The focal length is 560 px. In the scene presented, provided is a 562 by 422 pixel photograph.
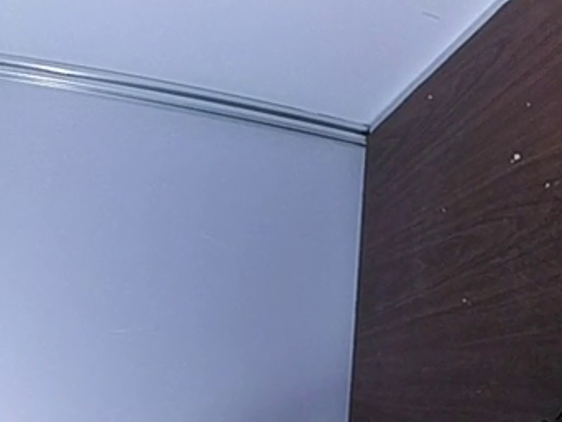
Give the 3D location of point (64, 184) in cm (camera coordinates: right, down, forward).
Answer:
(-31.0, -3.9, 76.0)

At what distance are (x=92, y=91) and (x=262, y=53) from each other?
10.84 inches

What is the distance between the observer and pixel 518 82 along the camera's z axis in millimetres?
467

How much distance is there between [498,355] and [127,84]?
0.646 metres

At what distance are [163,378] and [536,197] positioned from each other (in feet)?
1.725

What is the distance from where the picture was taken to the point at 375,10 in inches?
23.94

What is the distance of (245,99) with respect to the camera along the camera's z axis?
2.780 ft

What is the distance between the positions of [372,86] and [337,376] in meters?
0.414

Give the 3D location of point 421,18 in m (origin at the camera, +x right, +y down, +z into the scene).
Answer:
(0.158, -0.225, 0.607)

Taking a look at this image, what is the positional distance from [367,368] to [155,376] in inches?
11.06

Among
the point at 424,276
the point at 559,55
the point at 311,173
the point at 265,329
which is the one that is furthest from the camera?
the point at 311,173

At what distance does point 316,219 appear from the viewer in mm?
836

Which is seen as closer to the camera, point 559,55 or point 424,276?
point 559,55

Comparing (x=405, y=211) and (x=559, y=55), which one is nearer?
(x=559, y=55)

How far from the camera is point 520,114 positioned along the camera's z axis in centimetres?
45.7

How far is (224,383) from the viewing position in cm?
73.1

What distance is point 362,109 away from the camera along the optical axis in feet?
2.708

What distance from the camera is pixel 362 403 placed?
0.677m

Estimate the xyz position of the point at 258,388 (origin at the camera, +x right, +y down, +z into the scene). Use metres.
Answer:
(-0.033, 0.242, 0.739)

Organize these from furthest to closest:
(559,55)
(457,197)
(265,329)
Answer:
(265,329), (457,197), (559,55)

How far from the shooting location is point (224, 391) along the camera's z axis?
72.7 cm

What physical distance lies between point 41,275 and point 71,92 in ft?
0.914

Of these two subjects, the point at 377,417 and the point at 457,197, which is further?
the point at 377,417
